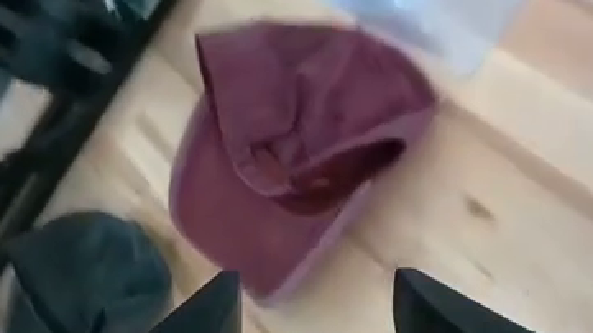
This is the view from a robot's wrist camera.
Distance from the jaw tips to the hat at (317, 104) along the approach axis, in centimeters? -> 31.2 cm.
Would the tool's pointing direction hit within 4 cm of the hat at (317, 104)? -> Yes.
